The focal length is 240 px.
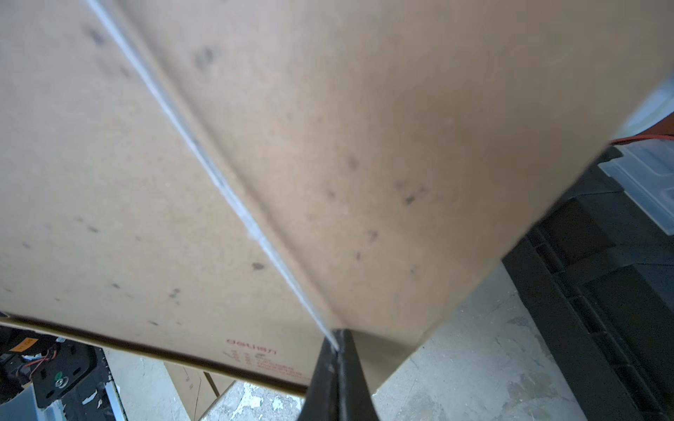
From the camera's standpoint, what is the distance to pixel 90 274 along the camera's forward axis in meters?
0.097

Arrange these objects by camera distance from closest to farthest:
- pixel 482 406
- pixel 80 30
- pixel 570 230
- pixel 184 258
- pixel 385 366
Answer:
pixel 80 30 < pixel 184 258 < pixel 385 366 < pixel 570 230 < pixel 482 406

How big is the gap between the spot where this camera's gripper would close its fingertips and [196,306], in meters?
0.061

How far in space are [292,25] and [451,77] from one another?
0.091 ft

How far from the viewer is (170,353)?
0.142 meters

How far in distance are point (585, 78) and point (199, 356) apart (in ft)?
0.598

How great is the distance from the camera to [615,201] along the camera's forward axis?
0.226m

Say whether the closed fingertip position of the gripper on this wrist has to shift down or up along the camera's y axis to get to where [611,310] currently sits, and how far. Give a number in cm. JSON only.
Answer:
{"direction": "down", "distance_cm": 3.9}

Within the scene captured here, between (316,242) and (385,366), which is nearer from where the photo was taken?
(316,242)

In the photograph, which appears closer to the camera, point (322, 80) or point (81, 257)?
point (322, 80)

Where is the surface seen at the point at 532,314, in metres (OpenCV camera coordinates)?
(0.277, 0.137, 0.332)

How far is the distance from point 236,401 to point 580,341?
42.3 cm

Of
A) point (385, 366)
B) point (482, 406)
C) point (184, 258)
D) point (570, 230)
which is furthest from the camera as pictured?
point (482, 406)

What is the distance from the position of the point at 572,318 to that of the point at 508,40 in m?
0.353

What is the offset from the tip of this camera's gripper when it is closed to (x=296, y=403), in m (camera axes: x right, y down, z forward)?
(-0.051, 0.187, 0.215)

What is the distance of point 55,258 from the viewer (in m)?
0.094

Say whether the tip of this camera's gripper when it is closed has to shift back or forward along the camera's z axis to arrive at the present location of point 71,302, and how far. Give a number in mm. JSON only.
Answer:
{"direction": "forward", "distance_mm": 25}

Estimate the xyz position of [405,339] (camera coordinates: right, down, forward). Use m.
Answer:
(0.026, 0.045, 0.089)

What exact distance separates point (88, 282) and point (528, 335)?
1.505 ft

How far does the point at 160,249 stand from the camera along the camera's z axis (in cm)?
7.7

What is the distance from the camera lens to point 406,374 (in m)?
0.317

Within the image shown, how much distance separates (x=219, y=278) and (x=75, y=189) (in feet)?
0.148

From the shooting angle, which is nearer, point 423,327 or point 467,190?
point 467,190

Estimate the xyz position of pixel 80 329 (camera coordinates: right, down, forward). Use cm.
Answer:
(-15.6, 6.8, 14.4)

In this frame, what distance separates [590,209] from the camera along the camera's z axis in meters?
0.234

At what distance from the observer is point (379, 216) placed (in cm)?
5.6

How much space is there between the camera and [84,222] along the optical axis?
75 millimetres
